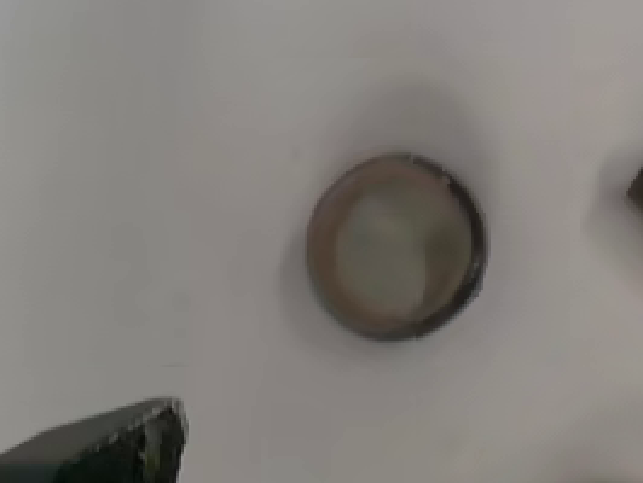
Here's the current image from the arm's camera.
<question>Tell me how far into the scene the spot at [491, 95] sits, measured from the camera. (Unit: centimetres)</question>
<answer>Around 21.0 centimeters</answer>
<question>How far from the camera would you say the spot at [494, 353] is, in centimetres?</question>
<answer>Around 20.8 centimeters</answer>
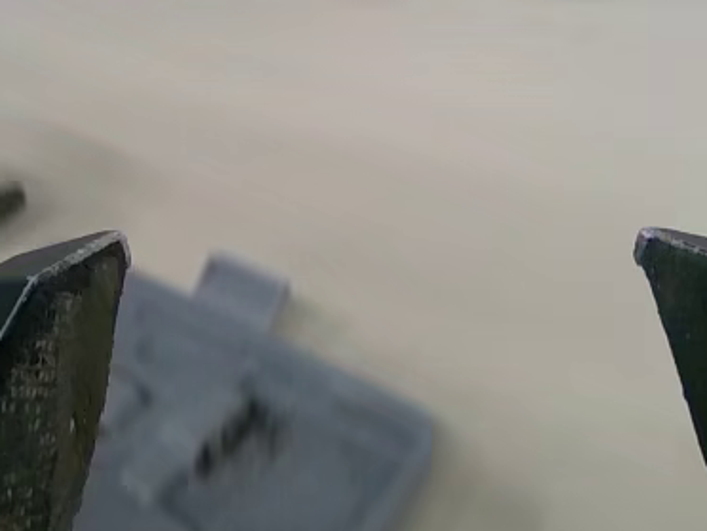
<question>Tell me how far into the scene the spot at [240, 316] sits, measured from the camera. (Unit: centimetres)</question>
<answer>Around 30.1 centimeters</answer>
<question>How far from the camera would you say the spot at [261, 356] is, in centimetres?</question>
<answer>Around 28.2 centimeters</answer>
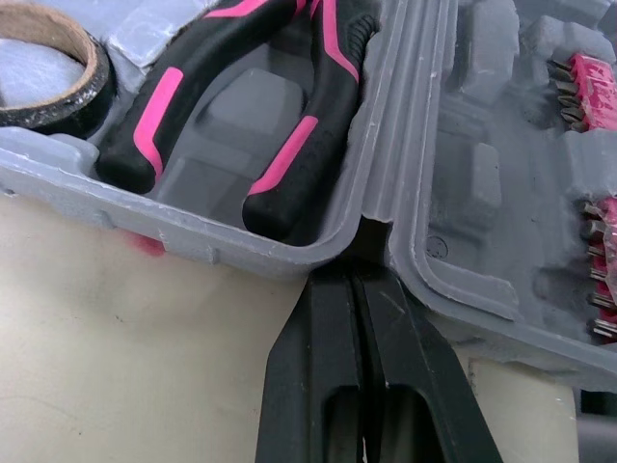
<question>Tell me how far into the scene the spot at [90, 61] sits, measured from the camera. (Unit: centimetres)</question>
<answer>Around 9.1 centimeters</answer>
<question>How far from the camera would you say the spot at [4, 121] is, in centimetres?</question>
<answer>Around 7.8 centimeters</answer>
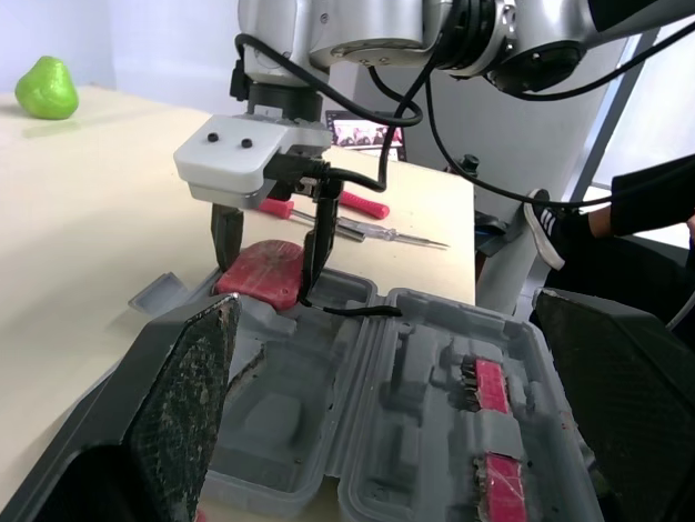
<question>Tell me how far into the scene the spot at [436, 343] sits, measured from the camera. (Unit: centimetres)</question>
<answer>Around 29.2 centimeters</answer>
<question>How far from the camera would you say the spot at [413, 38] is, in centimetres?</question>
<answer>Around 24.5 centimeters</answer>
